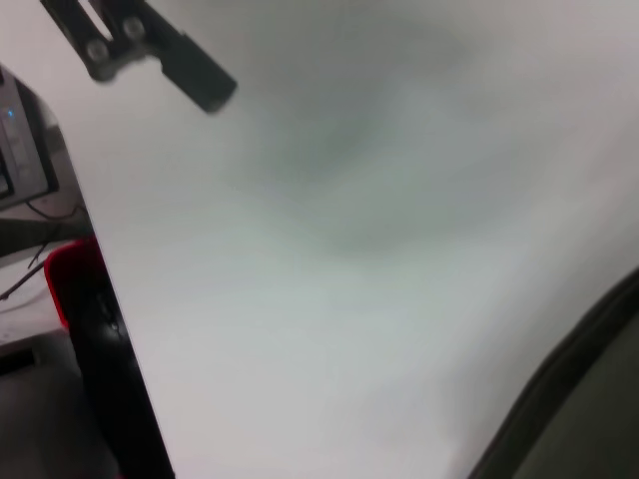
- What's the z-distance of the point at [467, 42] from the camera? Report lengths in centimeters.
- It's 24.7 centimeters away.
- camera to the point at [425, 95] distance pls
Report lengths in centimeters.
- Around 24.8 centimeters.
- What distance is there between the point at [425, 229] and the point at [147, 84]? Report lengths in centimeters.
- It's about 13.3 centimeters.
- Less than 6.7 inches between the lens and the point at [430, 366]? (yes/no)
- no
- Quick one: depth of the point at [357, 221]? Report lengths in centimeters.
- The point at [357, 221] sits about 25.1 centimeters away.
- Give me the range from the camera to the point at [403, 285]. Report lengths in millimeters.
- 250 millimeters or so.
